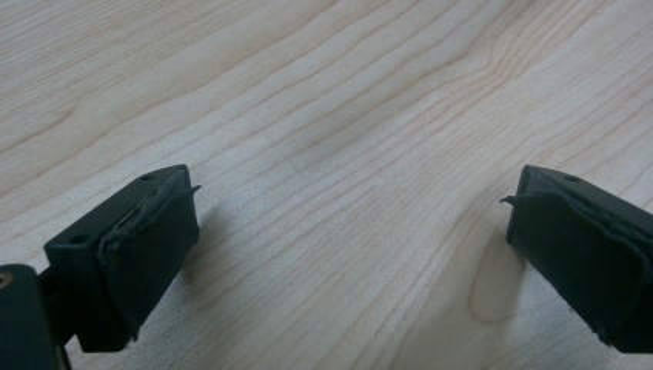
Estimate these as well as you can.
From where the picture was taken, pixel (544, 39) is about 13.5 cm away.
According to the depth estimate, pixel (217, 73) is 12.6 cm from the camera.
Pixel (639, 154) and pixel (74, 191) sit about 19.2 cm from each other.
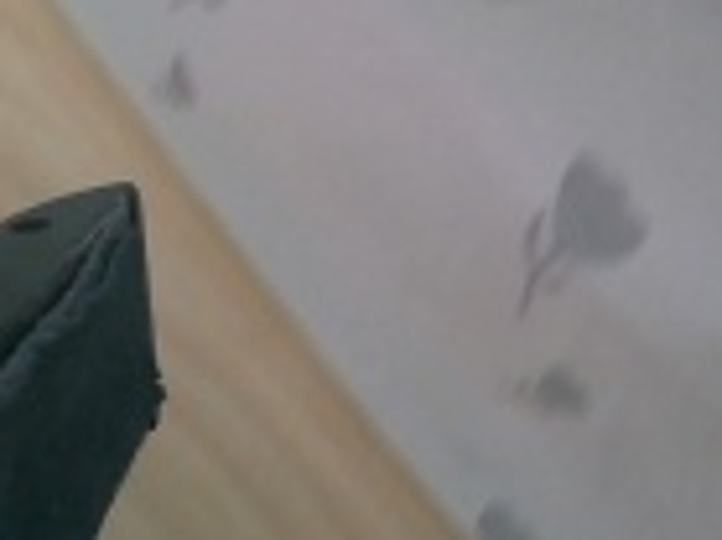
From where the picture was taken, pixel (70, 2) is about 29.5 cm away.
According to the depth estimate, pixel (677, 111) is 16.7 cm from the camera.
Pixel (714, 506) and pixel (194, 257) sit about 14.1 cm from each other.
